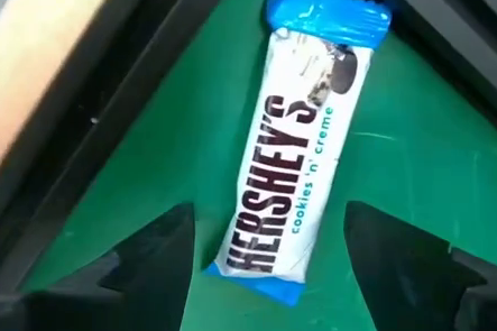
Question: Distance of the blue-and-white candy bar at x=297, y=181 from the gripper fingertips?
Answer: 12 millimeters

